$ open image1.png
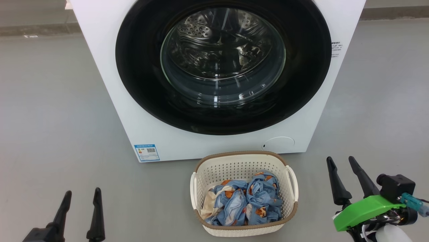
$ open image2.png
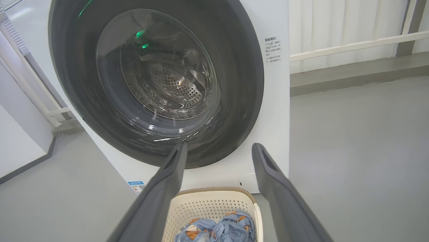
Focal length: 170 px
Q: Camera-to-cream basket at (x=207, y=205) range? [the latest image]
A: Somewhere near 21.1 inches.
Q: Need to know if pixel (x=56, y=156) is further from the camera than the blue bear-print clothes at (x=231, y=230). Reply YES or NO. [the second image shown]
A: YES.
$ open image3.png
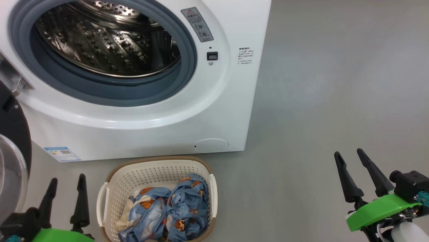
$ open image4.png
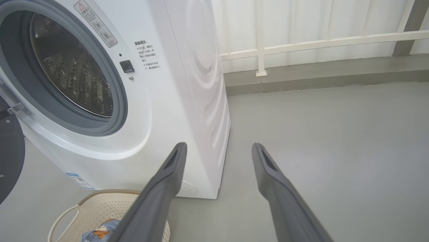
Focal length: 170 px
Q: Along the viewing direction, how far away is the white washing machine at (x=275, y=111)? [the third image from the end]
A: 15.5 inches, roughly.
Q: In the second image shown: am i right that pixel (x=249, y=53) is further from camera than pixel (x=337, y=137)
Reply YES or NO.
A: NO.
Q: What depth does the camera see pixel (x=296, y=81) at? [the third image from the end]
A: About 46.4 inches.
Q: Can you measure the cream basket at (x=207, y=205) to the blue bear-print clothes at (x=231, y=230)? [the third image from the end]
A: It comes to 4.7 inches.
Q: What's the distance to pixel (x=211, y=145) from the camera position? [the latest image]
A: I'd say 19.6 inches.
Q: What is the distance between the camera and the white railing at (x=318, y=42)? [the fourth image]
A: Close to 38.1 inches.
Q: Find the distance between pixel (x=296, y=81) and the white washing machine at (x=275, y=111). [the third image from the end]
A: Best guess: 37.9 inches.
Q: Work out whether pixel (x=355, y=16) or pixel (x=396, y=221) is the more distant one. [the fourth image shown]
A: pixel (x=355, y=16)
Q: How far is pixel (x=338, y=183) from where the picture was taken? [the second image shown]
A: That's 22.2 inches.
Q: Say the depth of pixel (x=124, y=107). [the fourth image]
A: The depth is 14.9 inches.
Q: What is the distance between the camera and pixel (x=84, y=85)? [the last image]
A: Its depth is about 25.9 inches.
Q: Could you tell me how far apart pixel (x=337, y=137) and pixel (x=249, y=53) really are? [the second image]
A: approx 27.0 inches
